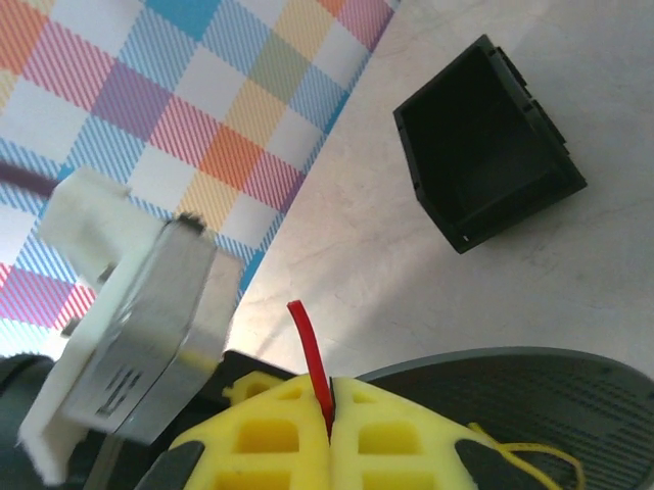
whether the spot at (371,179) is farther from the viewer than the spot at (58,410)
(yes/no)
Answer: Yes.
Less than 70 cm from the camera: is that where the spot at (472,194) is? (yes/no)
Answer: Yes.
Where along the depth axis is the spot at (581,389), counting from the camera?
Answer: 14.4 cm.
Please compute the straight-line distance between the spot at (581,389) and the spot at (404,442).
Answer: 10.8 cm.
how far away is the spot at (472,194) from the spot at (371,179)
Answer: 17.9 cm.
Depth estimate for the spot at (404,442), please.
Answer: 7.2 cm.
